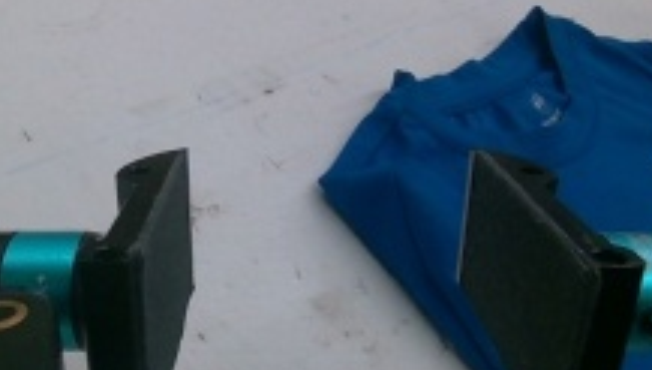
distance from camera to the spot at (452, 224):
20.3 centimetres
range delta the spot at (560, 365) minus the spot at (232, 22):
-20.5 centimetres
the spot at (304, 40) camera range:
29.6 centimetres
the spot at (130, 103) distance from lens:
23.0 centimetres
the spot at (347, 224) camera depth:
22.3 centimetres
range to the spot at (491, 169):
10.9 centimetres
